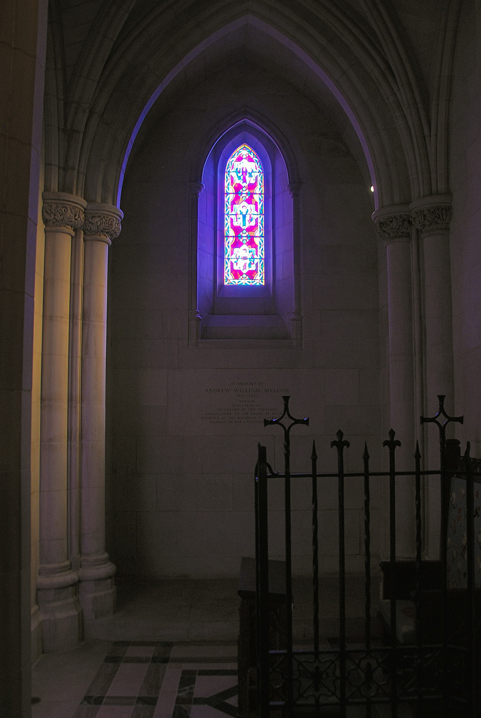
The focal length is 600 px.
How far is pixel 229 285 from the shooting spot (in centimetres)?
721

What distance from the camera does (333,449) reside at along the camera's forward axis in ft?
21.5

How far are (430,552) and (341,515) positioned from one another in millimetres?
2968

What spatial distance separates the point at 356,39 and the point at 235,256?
2.71m

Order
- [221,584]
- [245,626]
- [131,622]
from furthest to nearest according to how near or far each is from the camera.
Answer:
[221,584]
[131,622]
[245,626]

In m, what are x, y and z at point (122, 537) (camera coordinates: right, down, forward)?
(-1.27, 1.93, 6.46)

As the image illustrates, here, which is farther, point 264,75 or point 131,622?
point 264,75

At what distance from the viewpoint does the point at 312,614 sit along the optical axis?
504 cm

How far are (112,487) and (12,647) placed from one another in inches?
167

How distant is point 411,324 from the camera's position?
17.7ft

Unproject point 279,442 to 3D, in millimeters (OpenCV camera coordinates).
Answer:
(424, 912, 6540)

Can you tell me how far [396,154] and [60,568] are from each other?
15.3 feet

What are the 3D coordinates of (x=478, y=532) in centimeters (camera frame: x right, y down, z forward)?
(150, 110, 374)

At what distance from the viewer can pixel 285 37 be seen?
581 centimetres

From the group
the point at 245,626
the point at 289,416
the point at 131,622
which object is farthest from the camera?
the point at 131,622

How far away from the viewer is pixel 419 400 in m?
5.23

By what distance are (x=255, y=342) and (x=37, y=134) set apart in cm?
432

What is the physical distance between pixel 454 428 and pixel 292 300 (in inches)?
99.8

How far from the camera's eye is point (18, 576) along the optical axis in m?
2.35

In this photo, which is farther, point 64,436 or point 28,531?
point 64,436

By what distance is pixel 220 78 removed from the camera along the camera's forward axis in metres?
7.01

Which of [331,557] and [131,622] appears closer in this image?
[131,622]

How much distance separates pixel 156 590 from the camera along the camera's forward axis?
597 cm
